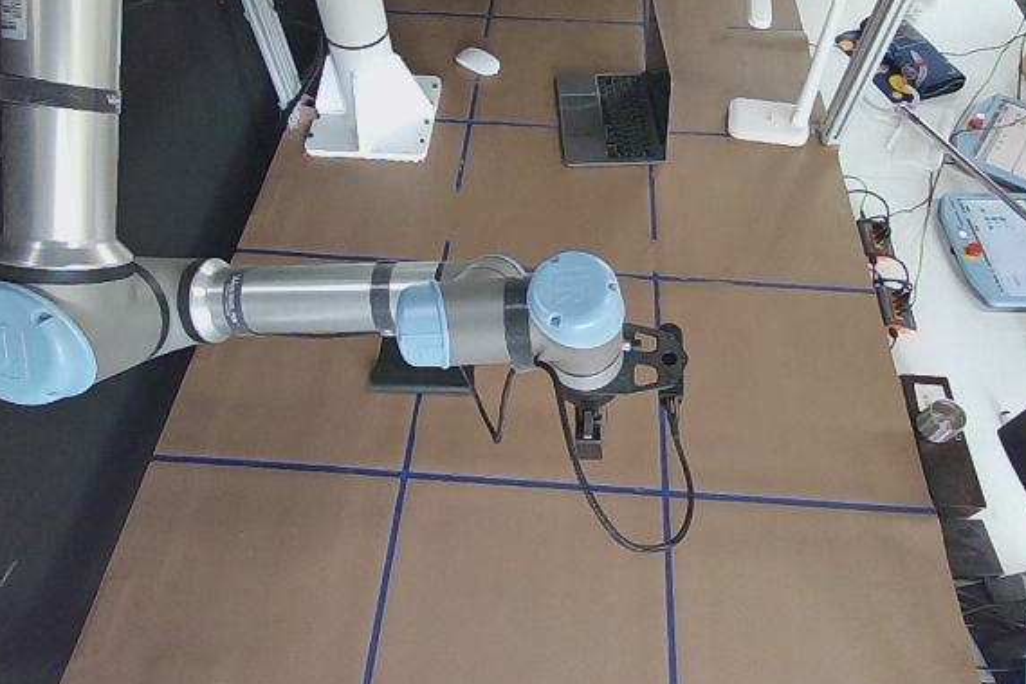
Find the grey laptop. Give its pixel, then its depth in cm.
(624, 116), 149.5 cm
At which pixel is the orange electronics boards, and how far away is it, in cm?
(895, 298), 128.8 cm
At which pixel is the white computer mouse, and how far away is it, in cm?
(482, 62), 157.0 cm
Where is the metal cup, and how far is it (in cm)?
(943, 419), 109.2 cm
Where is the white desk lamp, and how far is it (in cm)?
(749, 121), 145.4 cm
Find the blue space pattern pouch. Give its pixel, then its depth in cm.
(911, 67), 171.9 cm
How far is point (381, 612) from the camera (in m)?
0.914
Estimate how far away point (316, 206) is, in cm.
134.2
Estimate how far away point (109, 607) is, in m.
0.918
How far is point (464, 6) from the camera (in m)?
1.738
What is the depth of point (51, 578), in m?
0.981
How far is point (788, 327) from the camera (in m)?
1.183
